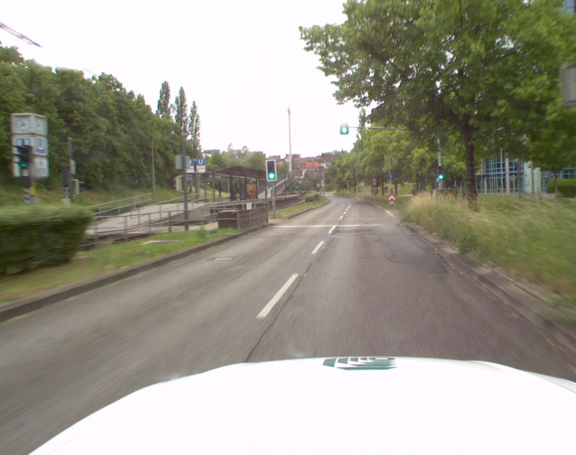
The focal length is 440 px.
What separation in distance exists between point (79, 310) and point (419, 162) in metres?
31.3

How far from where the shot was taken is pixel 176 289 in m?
8.00

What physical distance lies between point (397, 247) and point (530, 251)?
6338 millimetres

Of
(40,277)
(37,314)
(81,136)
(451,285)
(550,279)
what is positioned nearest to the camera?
(550,279)

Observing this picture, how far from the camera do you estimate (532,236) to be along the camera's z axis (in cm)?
697

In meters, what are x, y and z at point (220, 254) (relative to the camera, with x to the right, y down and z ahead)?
(-1.73, 0.68, 12.56)

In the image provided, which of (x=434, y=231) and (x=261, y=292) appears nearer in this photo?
(x=261, y=292)

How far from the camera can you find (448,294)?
661 cm

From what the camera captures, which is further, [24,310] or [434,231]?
[434,231]

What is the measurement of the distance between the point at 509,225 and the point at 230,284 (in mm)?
5366

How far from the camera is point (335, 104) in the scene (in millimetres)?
13733

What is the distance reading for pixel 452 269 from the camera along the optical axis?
28.2 feet

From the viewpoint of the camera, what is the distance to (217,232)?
59.1ft

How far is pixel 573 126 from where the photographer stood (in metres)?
10.6

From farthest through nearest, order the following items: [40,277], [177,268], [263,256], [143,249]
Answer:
[143,249] > [263,256] > [177,268] > [40,277]

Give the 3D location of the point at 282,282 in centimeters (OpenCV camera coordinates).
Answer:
(-2, 96, 816)

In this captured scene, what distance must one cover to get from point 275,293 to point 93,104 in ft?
200

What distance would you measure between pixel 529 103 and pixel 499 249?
6640 mm

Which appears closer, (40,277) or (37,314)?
(37,314)

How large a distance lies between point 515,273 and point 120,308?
18.7ft

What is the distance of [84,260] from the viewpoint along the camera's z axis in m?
11.3

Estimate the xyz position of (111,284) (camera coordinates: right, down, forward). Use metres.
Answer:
(-3.05, 0.98, 8.56)

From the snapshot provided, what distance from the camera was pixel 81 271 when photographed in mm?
9473
